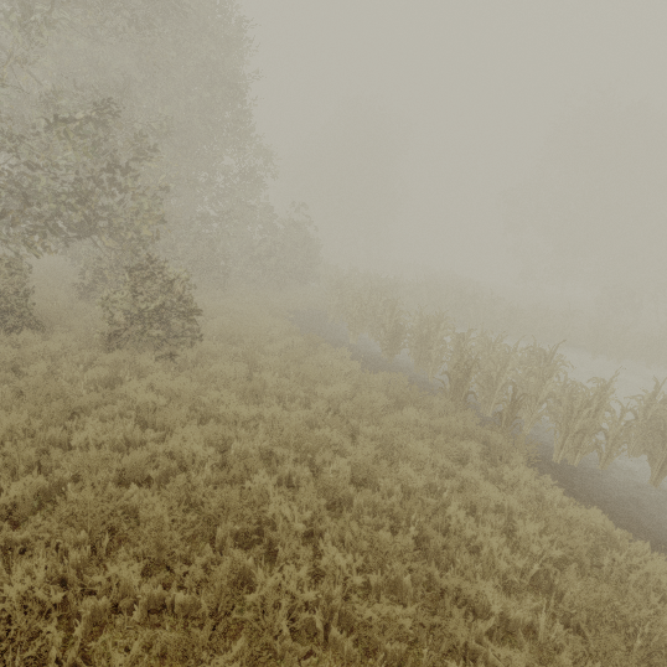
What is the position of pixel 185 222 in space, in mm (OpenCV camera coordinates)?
(-6515, -4800, 17375)

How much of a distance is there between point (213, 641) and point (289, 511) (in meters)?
1.51

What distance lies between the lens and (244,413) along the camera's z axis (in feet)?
21.8

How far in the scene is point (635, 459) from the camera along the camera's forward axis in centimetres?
908

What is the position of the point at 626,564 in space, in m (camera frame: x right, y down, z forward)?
(3.93, 3.12, 5.33)

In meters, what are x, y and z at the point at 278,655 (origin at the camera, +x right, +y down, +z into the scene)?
(-0.51, 2.93, 3.41)

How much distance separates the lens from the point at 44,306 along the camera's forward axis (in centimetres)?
1065

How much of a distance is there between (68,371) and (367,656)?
722 centimetres

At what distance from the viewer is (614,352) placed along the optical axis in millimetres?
18432

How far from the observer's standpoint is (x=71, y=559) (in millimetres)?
3707

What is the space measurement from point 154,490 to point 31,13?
9.88 meters

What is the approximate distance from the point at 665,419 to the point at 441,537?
236 inches

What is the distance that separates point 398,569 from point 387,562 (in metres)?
0.16

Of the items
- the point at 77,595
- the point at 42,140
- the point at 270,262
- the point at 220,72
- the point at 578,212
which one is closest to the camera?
the point at 77,595

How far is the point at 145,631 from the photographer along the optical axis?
11.3 ft

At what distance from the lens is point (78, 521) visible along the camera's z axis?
410 cm

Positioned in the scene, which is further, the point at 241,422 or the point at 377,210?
the point at 377,210

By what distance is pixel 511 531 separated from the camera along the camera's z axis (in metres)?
5.78

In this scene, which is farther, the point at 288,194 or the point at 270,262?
the point at 288,194

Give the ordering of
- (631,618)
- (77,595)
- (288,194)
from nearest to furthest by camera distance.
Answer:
(77,595) < (631,618) < (288,194)

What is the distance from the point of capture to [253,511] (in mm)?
4642

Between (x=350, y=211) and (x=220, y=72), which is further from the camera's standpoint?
(x=350, y=211)

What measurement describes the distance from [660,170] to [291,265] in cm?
3343
